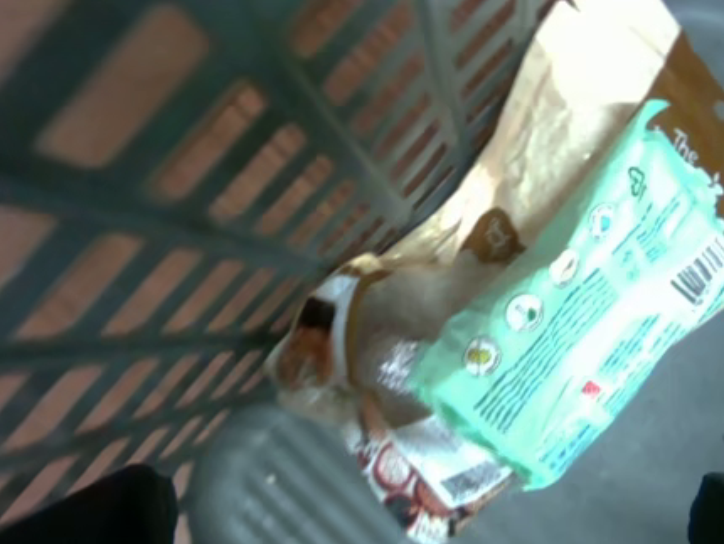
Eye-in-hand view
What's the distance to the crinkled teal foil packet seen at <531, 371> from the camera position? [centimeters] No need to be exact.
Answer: 18 cm
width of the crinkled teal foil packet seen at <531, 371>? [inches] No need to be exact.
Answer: 2 in
